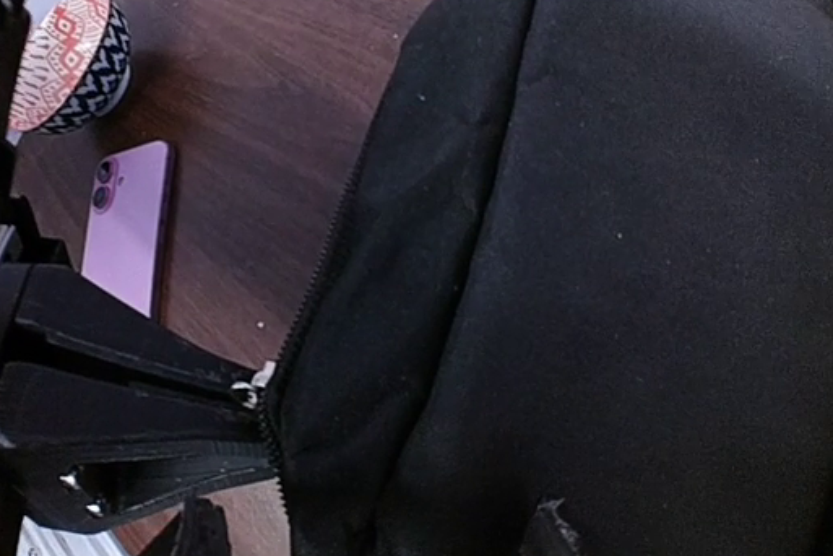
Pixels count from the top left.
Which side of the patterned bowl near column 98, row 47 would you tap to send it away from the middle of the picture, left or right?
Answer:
Right.
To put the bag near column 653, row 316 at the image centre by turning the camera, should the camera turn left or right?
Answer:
Right.
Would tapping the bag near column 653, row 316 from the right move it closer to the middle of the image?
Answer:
Yes.
